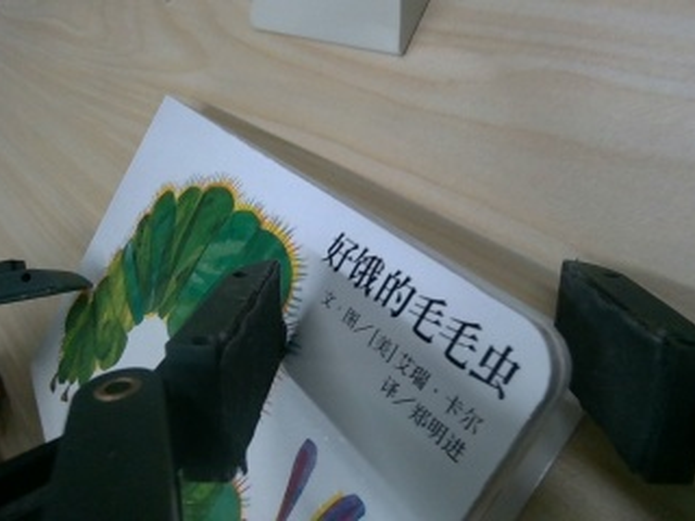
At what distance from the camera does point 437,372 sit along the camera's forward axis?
0.078 meters

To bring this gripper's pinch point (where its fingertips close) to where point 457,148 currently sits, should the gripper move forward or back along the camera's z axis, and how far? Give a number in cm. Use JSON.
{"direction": "forward", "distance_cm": 2.1}

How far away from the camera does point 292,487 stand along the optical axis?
0.111 metres

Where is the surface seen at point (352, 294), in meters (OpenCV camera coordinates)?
(0.001, 0.007, 0.093)

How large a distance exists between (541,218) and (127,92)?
0.704ft

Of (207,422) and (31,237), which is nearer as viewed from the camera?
(207,422)

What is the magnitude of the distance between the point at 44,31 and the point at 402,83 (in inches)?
11.17

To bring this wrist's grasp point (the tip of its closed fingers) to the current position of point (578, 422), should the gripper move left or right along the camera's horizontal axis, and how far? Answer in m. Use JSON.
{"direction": "right", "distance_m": 0.036}

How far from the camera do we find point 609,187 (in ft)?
0.353

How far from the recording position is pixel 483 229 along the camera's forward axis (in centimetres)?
12.3

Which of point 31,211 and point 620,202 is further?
point 31,211

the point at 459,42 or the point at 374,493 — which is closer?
the point at 374,493

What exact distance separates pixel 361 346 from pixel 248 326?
0.034 m

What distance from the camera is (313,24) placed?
174 mm

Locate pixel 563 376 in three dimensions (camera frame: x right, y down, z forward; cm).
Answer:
(3.2, 1.7, 6.7)

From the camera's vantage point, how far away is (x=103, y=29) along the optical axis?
0.882ft

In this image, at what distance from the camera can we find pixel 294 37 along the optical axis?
0.589ft

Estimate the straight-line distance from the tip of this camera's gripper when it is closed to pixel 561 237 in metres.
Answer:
0.038

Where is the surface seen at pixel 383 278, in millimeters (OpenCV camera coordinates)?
(7, 3, 89)

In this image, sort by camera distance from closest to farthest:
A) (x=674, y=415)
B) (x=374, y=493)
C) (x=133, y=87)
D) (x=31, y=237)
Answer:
(x=674, y=415) → (x=374, y=493) → (x=133, y=87) → (x=31, y=237)

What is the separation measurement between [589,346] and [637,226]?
41 mm

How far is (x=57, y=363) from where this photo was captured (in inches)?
7.80

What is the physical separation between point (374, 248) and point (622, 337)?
4.5 centimetres

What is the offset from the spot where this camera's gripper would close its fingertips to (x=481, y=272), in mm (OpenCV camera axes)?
(19, -3, 10)

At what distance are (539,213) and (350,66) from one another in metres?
0.085

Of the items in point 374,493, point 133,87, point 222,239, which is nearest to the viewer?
point 374,493

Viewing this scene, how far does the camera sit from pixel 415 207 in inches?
5.36
